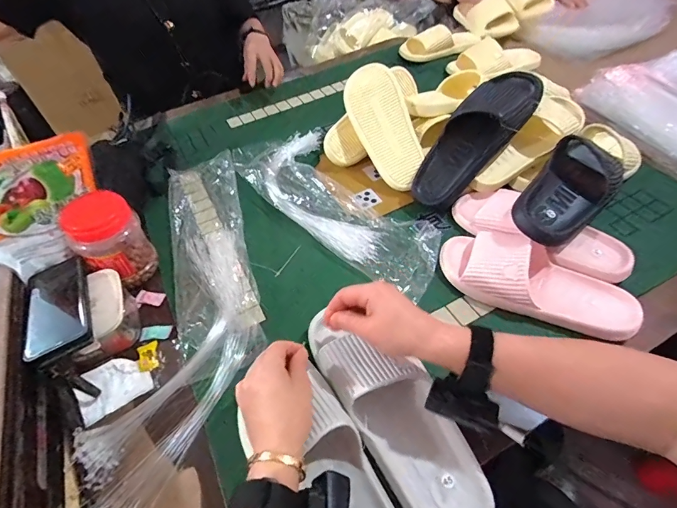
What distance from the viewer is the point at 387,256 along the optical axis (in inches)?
23.65

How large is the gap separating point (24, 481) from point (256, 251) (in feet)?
1.267

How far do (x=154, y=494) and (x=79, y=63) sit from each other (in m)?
1.750

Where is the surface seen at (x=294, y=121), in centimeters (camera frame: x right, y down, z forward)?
(-10.8, -32.3, 94.3)

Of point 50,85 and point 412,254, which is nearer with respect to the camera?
point 412,254

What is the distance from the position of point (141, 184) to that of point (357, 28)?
32.59 inches

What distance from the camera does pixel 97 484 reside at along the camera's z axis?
439 mm

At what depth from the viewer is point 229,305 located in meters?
0.562

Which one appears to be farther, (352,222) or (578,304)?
(352,222)

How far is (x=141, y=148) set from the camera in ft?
2.765

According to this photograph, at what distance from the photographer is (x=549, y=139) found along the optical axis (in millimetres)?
654

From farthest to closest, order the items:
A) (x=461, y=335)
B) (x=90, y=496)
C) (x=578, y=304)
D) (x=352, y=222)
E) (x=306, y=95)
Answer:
(x=306, y=95), (x=352, y=222), (x=578, y=304), (x=90, y=496), (x=461, y=335)

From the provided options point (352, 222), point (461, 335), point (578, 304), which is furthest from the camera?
point (352, 222)

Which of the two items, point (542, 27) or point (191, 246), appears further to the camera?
point (542, 27)

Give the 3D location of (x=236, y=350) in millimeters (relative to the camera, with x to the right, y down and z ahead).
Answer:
(-137, 130, 520)

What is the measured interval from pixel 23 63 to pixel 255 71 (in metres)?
1.259

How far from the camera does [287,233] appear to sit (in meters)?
0.658

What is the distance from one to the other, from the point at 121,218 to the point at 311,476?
1.453 feet

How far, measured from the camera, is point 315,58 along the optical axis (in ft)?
3.995

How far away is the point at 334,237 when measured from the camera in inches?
25.11

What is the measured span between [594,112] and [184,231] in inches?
33.44

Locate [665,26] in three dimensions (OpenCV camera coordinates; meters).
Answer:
(0.868, -0.605, 1.025)

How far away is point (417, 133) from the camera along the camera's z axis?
745 mm
